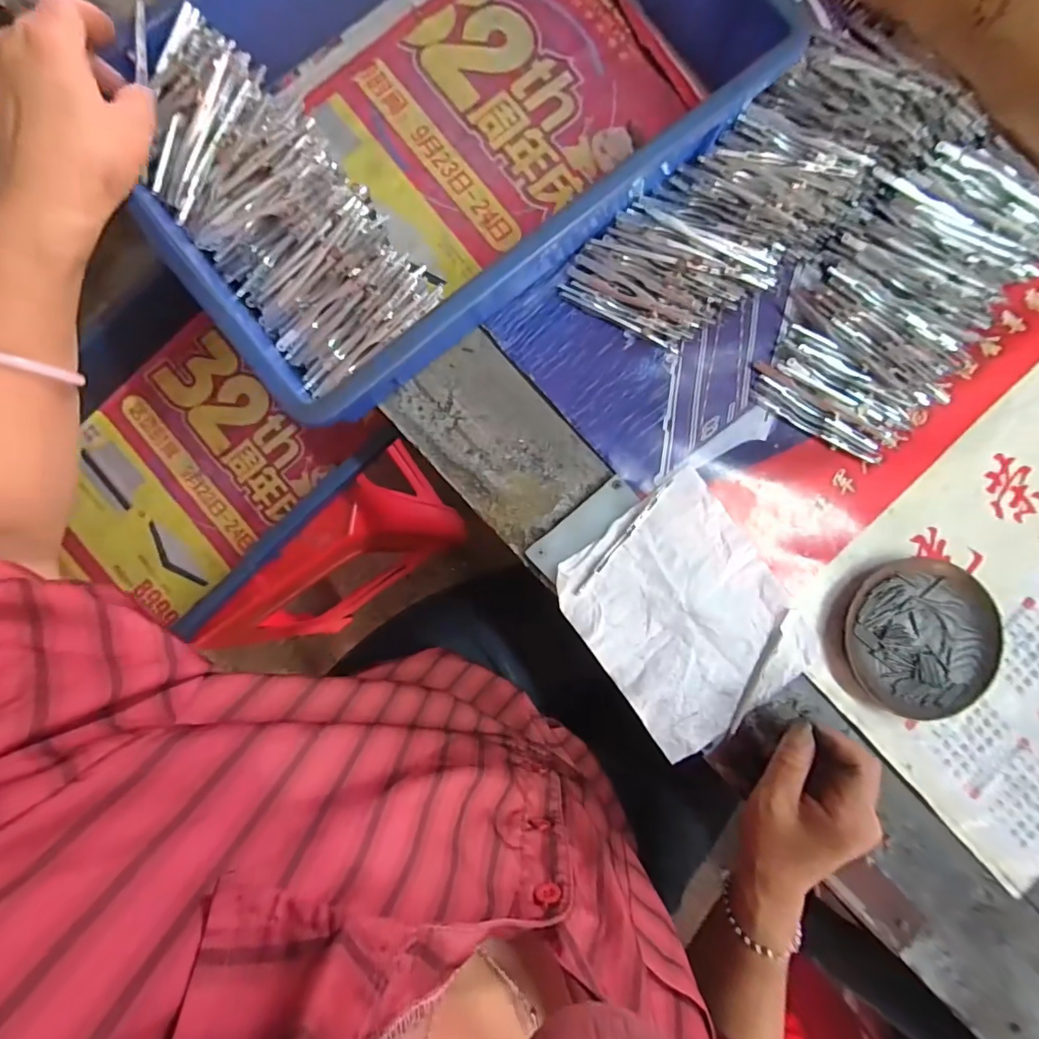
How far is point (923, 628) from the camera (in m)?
0.361
